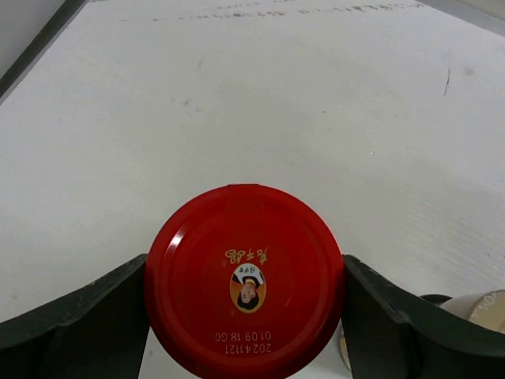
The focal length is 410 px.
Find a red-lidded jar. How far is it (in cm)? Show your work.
Location: (244, 289)
Endpoints: (145, 285), (342, 285)
Span in the image = 342 - 145 = 197 px
Real span ≈ 6.3 cm
Distance from the camera = focal length · real span / span in the image = 410 · 6.3 / 197 = 13.1 cm
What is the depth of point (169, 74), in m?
0.313
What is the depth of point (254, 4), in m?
0.332
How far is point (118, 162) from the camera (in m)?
0.291
